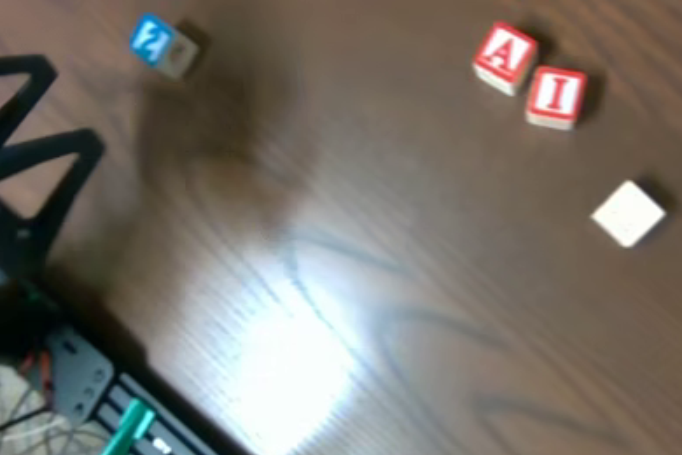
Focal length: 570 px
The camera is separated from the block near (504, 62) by 14.1in.
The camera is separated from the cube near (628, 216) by 13.8in.
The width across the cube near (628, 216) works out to 1.2in.
